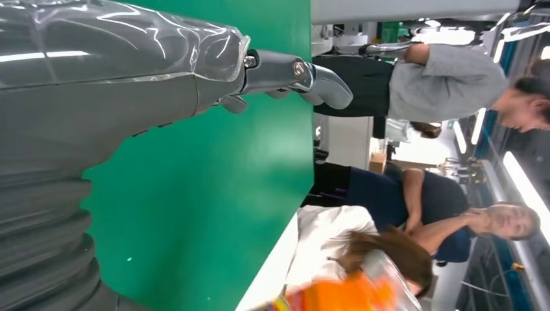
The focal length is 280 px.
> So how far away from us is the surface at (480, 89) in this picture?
0.916 m.
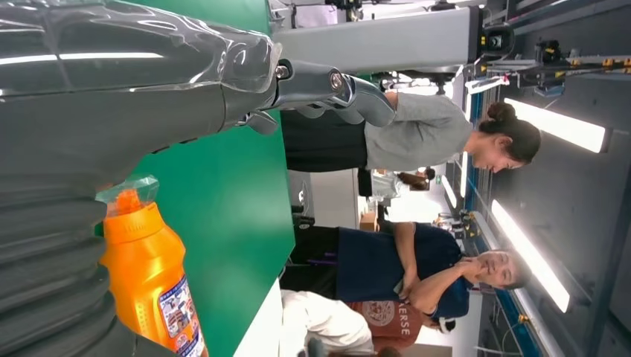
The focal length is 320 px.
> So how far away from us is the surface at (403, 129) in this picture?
1.088 m.
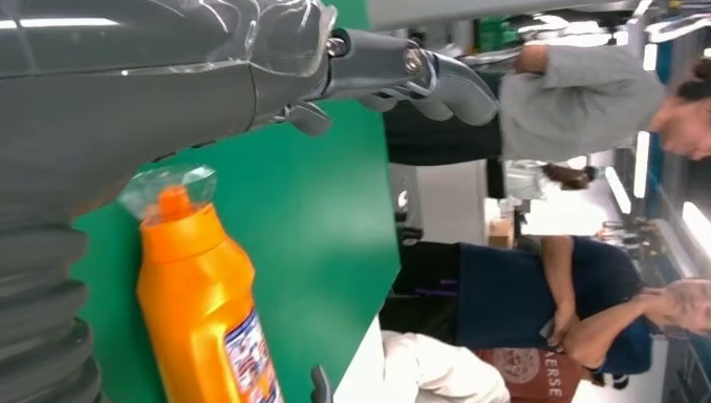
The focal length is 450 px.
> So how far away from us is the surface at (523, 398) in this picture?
1.676 m.
